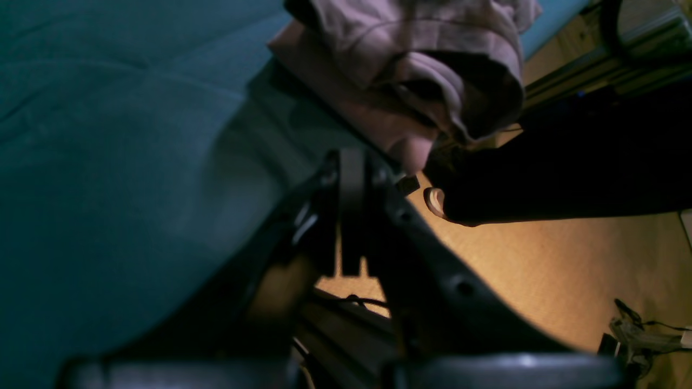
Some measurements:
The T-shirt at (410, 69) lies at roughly 16.7 centimeters from the camera.
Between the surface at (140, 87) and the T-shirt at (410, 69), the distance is 17.1 centimeters.
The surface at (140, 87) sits 18.7 centimeters from the camera.
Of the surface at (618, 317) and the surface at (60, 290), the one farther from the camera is the surface at (618, 317).
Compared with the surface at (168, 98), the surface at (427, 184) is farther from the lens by 99.8 centimeters.
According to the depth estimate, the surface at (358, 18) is 16.9 centimeters from the camera.
